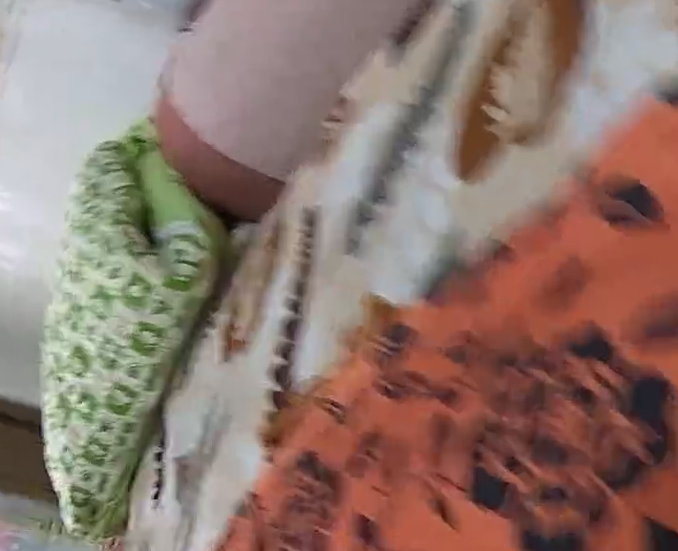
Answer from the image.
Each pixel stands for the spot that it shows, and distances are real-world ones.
est. distance the point at (667, 473) to the point at (172, 423) - 26.2 inches
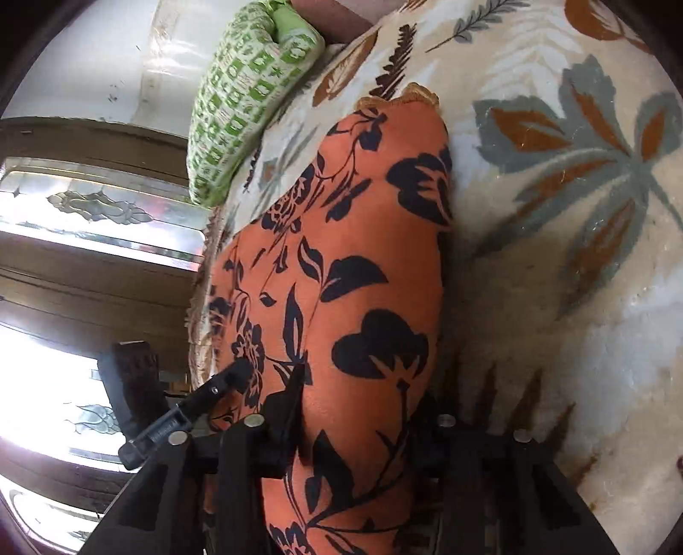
est. distance the point at (178, 180) to the point at (414, 288) - 47.6 inches
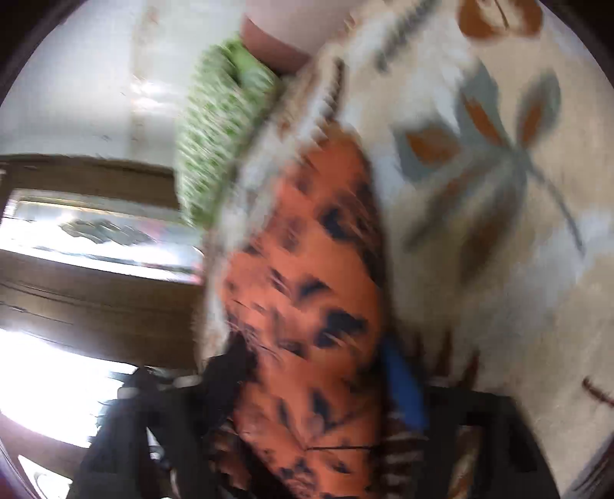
est. distance the point at (156, 211) to the point at (461, 313) - 49.6 inches
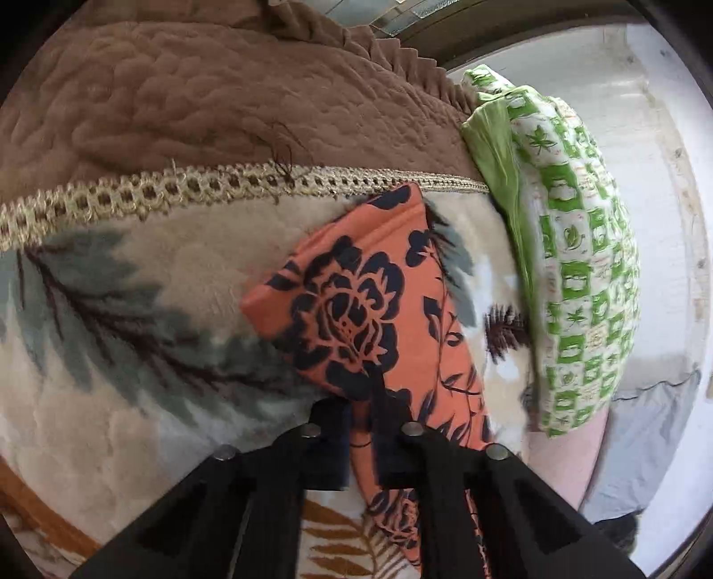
est. distance the point at (235, 275) to the point at (485, 459) - 4.4 inches
